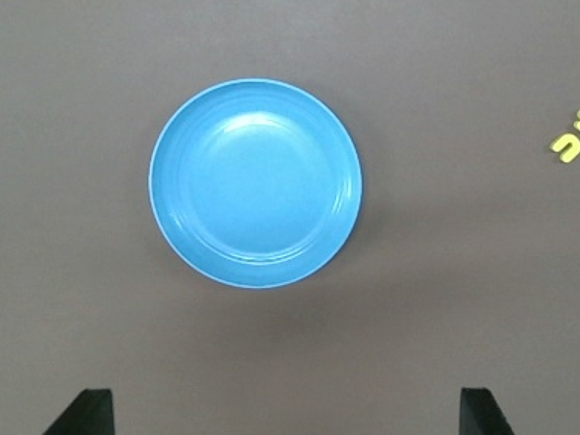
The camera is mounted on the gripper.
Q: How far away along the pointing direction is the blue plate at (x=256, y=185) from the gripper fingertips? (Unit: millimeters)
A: ~402mm.
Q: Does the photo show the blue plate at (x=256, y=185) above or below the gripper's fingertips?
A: Above.
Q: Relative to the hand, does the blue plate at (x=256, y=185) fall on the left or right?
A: Left.
